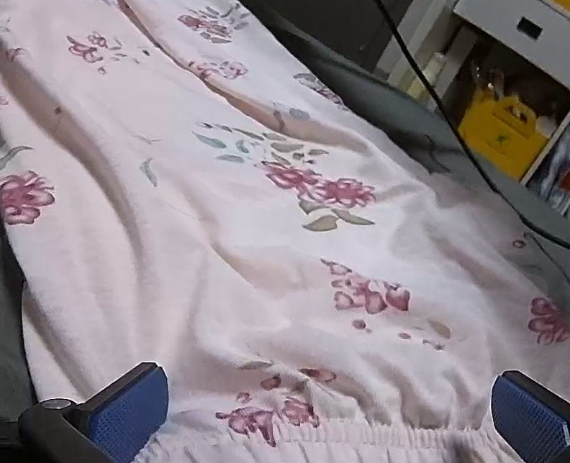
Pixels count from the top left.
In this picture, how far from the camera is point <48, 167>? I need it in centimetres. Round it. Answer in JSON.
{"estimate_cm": 18}
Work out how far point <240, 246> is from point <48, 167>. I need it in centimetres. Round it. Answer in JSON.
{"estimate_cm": 8}
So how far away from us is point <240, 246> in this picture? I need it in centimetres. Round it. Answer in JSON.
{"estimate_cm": 20}
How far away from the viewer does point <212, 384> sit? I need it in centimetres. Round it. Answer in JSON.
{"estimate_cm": 15}
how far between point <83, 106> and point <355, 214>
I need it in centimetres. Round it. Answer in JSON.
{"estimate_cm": 13}
